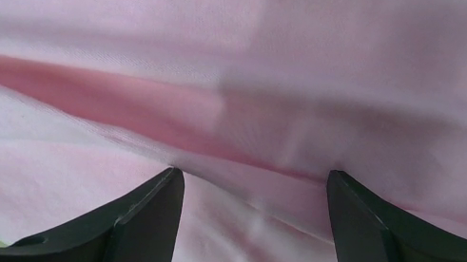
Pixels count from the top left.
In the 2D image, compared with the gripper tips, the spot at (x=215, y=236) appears lower.
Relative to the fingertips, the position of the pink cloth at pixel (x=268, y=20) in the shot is higher.
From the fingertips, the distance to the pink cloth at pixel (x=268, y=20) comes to 6.3 cm.
